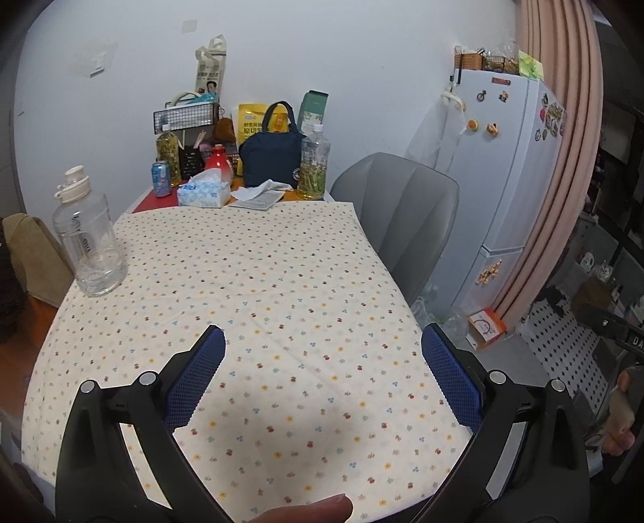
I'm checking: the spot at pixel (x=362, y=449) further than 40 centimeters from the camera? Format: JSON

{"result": false}

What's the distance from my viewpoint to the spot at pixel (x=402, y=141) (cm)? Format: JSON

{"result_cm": 115.2}

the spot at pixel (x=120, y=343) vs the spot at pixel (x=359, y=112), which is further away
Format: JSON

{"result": "spot at pixel (x=359, y=112)"}

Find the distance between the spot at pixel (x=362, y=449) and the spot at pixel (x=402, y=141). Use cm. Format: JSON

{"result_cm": 130.3}

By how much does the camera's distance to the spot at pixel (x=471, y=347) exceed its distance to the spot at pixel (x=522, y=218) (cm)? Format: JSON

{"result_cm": 28.4}

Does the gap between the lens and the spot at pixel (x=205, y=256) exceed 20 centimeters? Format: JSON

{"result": true}

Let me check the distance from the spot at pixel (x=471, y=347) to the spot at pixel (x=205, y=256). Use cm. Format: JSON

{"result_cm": 147.3}

